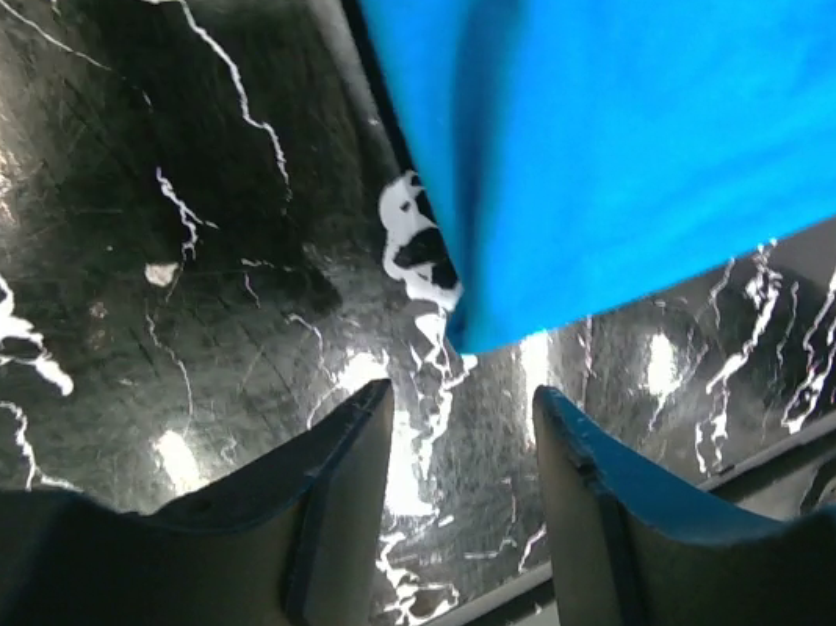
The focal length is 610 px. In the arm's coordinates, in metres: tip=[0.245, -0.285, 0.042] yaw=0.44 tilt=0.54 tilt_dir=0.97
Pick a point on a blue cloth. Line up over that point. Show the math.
Blue cloth: at (627, 111)
Going straight down, the gripper lands at: (414, 333)
Gap right in the image ≈ 0.047 m
Gap up in the image ≈ 0.061 m
Image right, in the arm's axes = (cos(yaw), sin(yaw)) = (cos(0.44), sin(0.44)) = (0.905, 0.426)
Image up, in the arm's axes = (-sin(yaw), cos(yaw)) = (-0.426, 0.905)
Move = gap right × image right + gap up × image up = 0.047 × (0.905, 0.426) + 0.061 × (-0.426, 0.905) = (0.017, 0.075) m
Target = tip + move = (0.245, -0.285) + (0.017, 0.075) = (0.262, -0.210) m
Distance to move = √(0.017² + 0.075²) = 0.077 m
Already lined up (within 0.02 m)? 0.077 ≥ 0.02, so no
